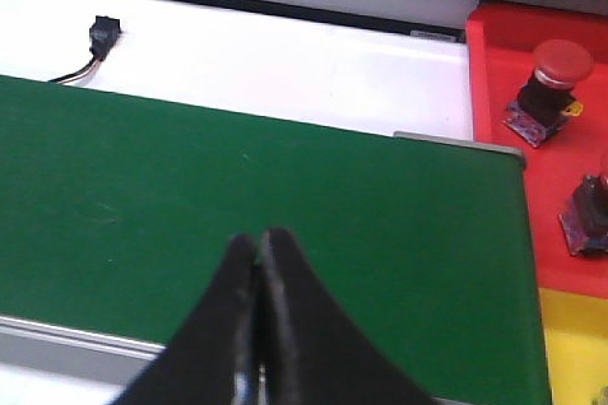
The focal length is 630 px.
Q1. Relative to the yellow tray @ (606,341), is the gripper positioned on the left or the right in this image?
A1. Left.

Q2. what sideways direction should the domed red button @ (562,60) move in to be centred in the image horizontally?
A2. Left.

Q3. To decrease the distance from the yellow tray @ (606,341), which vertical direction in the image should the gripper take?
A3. Down.

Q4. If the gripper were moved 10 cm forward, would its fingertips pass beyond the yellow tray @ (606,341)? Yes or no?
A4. No.

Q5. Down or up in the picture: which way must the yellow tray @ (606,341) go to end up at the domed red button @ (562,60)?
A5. Up.

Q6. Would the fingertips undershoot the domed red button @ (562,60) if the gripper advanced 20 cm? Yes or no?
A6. Yes.

